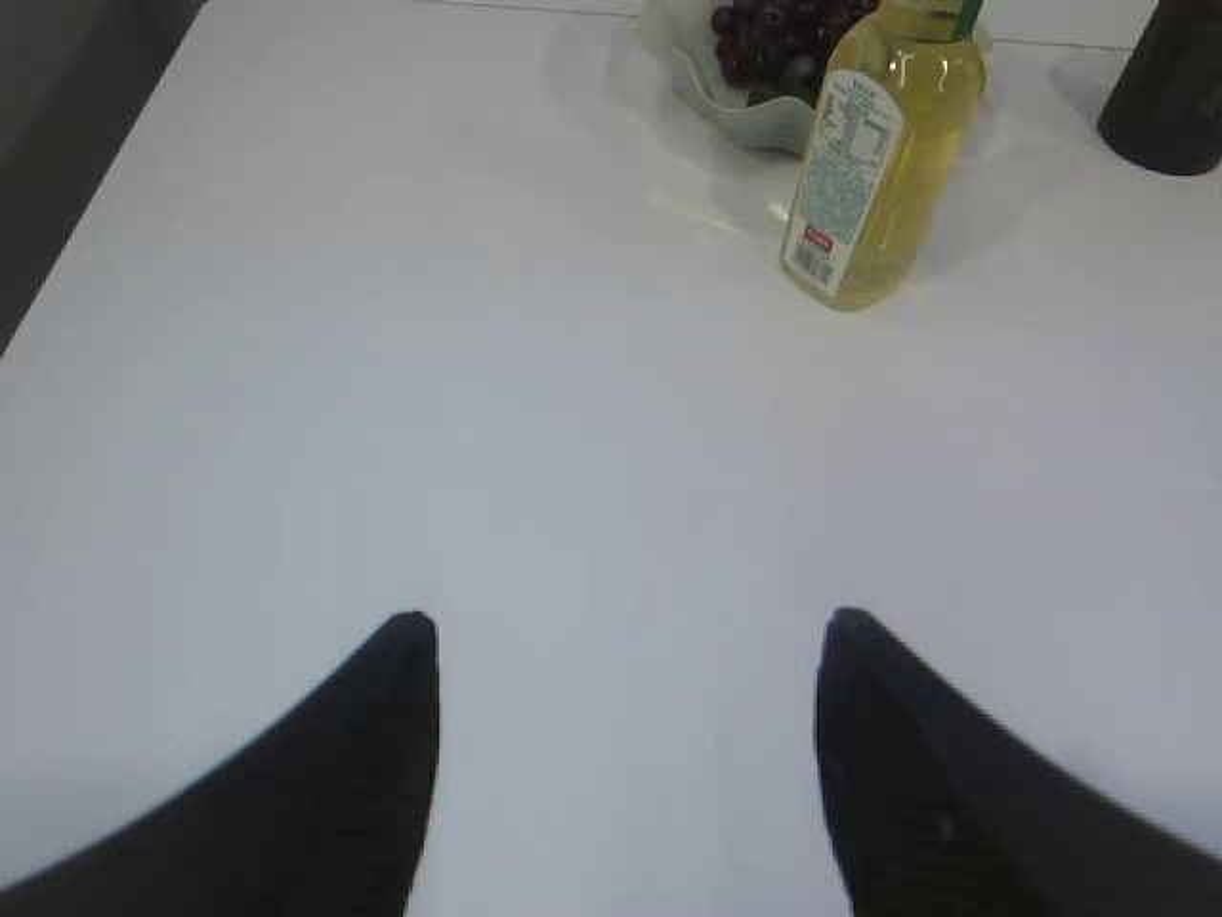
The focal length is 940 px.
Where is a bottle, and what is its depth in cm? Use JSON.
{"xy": [879, 157], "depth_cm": 40.4}
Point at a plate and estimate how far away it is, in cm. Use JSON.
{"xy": [688, 79], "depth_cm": 53.6}
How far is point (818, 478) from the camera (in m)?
0.410
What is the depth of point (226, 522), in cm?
38.1
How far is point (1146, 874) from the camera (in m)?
0.066
